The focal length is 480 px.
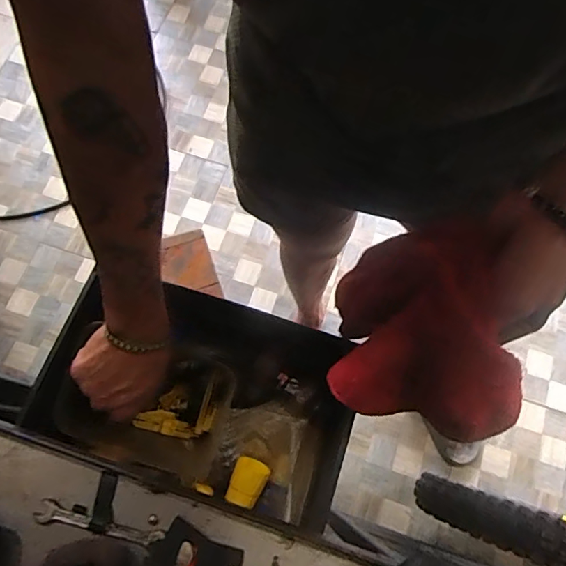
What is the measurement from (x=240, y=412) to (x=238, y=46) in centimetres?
38.8

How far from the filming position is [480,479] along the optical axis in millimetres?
1185

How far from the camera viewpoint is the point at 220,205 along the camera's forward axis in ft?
4.682

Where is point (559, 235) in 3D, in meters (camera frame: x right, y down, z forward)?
(0.181, -0.031, 0.318)

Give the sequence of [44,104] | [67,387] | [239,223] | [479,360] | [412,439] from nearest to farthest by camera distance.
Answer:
[44,104] → [479,360] → [67,387] → [412,439] → [239,223]

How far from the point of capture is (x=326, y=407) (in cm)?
55.9

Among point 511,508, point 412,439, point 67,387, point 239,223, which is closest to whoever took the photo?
point 67,387

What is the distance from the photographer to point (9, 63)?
1540 mm

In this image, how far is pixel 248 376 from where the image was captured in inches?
23.25

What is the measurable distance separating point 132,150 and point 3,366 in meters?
1.086

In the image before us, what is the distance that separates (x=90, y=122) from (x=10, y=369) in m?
1.096

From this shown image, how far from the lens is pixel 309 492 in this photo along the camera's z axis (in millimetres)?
528

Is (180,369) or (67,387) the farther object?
(180,369)

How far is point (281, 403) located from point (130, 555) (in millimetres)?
273

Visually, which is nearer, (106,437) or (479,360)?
(479,360)

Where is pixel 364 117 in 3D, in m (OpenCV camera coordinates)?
(0.065, -0.130, 0.382)

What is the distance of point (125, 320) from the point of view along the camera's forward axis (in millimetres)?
439

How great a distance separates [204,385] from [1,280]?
98.3cm

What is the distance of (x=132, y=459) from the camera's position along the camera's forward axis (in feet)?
1.764

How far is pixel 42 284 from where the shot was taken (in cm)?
130.2

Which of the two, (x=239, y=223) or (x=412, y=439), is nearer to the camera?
(x=412, y=439)

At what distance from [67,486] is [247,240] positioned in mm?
1082

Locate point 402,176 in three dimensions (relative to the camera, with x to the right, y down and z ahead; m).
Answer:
(0.108, -0.097, 0.438)
